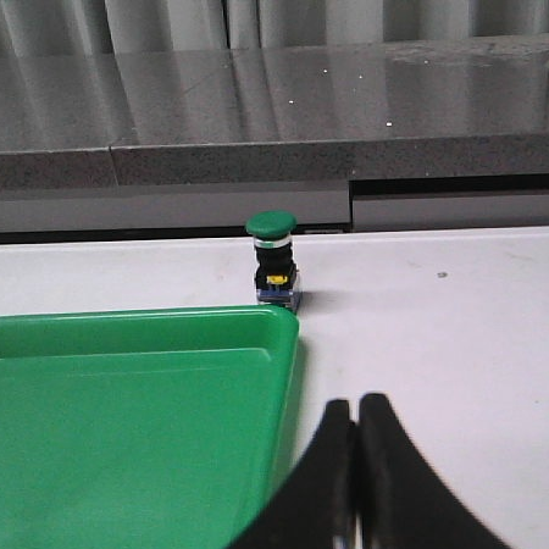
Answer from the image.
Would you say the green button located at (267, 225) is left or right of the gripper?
Left.
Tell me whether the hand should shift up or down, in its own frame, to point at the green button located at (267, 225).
Down.
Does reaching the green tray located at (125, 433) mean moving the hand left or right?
Left.
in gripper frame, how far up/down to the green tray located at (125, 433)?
5.8 inches down.
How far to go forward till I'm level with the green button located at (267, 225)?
13.2 inches.
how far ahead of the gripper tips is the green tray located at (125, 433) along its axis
8.4 inches.
